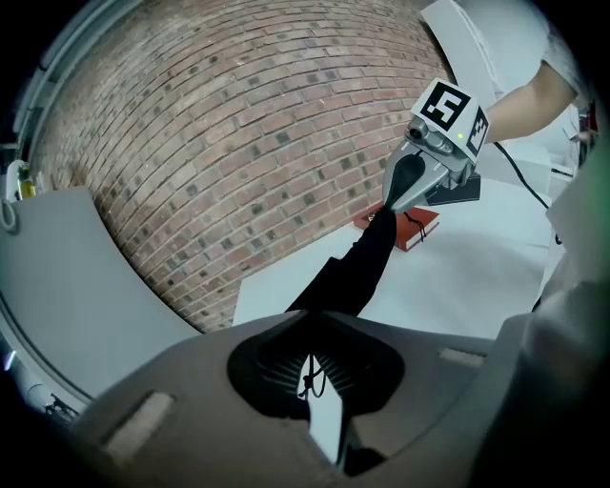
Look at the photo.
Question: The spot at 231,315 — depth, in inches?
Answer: 25.4 in

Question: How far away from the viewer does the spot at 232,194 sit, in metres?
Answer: 0.451 m

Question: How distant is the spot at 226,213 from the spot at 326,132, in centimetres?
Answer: 46.6 cm

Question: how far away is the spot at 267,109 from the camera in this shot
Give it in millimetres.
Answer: 367 mm

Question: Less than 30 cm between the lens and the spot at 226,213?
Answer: No

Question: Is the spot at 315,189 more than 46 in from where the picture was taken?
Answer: No

